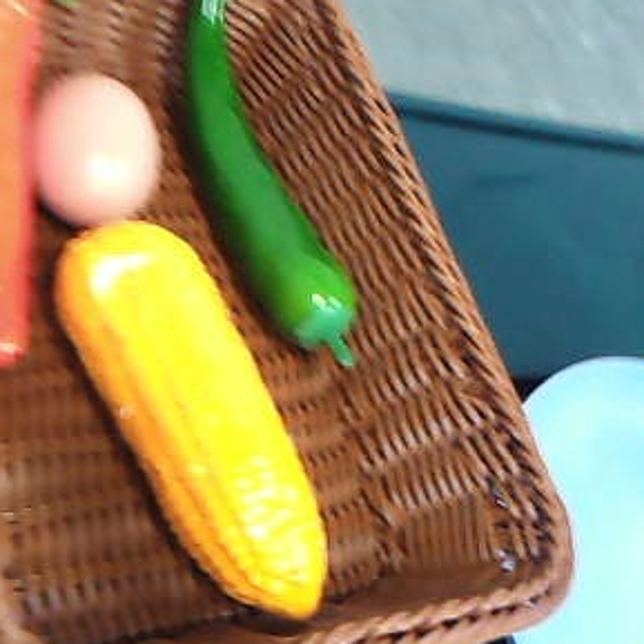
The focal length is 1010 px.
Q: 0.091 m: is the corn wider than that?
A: No.
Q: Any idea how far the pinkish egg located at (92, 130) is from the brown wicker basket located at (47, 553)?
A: The real-world distance between the pinkish egg located at (92, 130) and the brown wicker basket located at (47, 553) is approximately 0.142 m.
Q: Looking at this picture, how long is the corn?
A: In the real world, the longest dimension of the corn is about 0.135 m.
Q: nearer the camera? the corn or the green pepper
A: Of the green pepper and the corn, the one nearer the lens is the corn.
